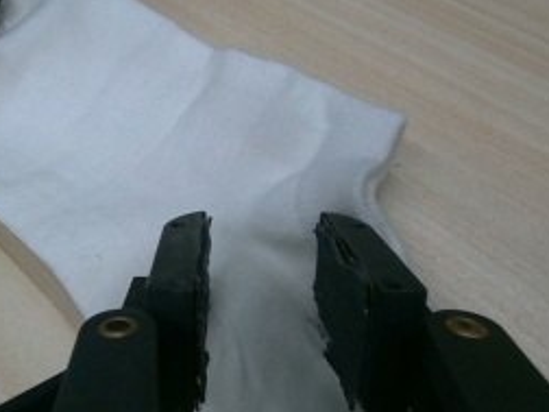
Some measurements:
distance camera the spot at (240, 330)
Roughly is fine. Tell me briefly.

Approximately 9 centimeters.

Camera distance of the spot at (118, 46)? Roughly is fine. Tell me briefly.

Maybe 15 centimeters.

Which has the lower depth value, the spot at (234, 408) or the spot at (386, 221)? Tell me briefly.

The spot at (234, 408), it seems.

How far into the scene is the spot at (175, 70), counting from the camera? Roughly is fine. Tell me briefly.

I'd estimate 14 centimeters.

I'd like the distance from the camera to the spot at (142, 171). Roughly is fine. Tell me briefly.

Somewhere near 12 centimeters.

Based on this photo, what's the distance between the spot at (175, 70) and the spot at (142, 171)? Roughly is fine. Tell me briefly.

Just about 4 centimeters.

Give me the depth of the spot at (236, 149). Roughly is fine. Tell me briefly.

I'd say 12 centimeters.

